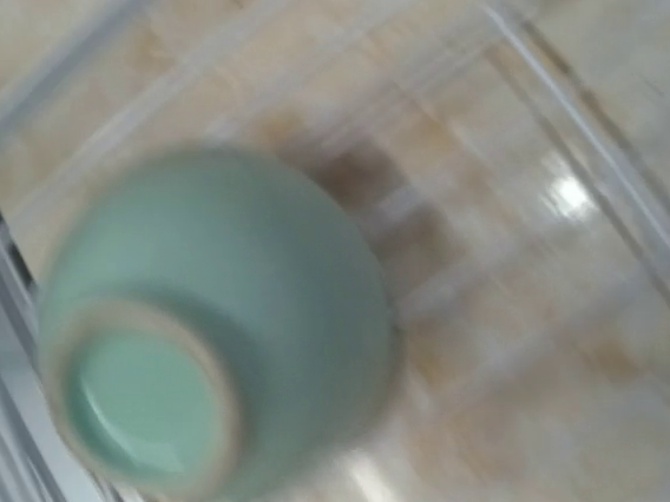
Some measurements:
### From the camera, how far is the spot at <295, 90> in mm? Reply in plain English.
By my estimate, the spot at <295, 90> is 243 mm from the camera.

### What's the distance to the spot at <66, 286> from the camera position in mm? Reply in plain English.
Relative to the camera, the spot at <66, 286> sits at a depth of 152 mm.

### Is the spot at <300, 454> farther from the camera than the spot at <35, 0>, or is it the other way around? Reply in plain English.
Of the spot at <300, 454> and the spot at <35, 0>, the one sitting further away is the spot at <35, 0>.

### Judge whether the spot at <334, 334> lies more than 270 mm away from the camera.
No

### What's the z-distance of the spot at <433, 431> from the camera in mm? Reply in plain English.
The camera depth at the spot at <433, 431> is 210 mm.

